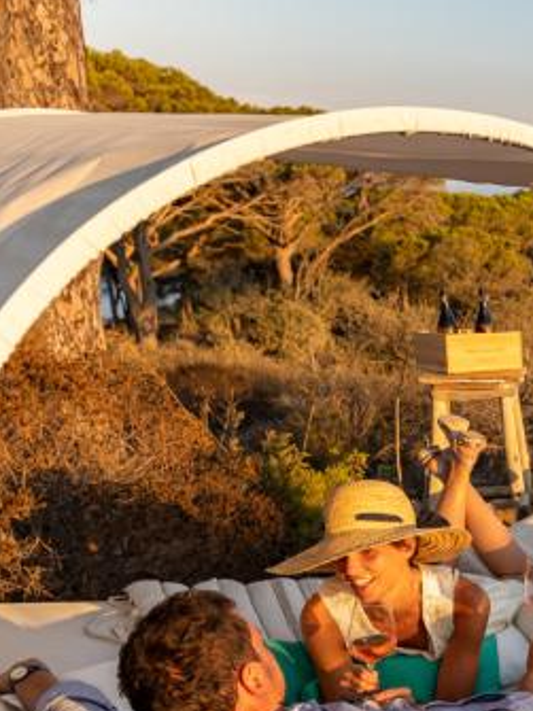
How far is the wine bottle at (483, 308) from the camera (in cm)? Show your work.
Edges: (484, 290), (483, 333)
Real size ≈ 20.2 cm
Size in pixels = √((484 - 483)² + (333 - 290)²) = 43 px
Focal length ≈ 1270 px
Distance from the camera = focal length × real size / size in pixels = 1270 × 20.2 / 43 = 596.6 cm
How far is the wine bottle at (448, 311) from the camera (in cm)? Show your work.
Edges: (445, 292), (442, 332)
Real size ≈ 18.9 cm
Size in pixels = √((445 - 442)² + (332 - 292)²) = 40 px
Distance from the camera = focal length × real size / size in pixels = 1270 × 18.9 / 40 = 600.1 cm
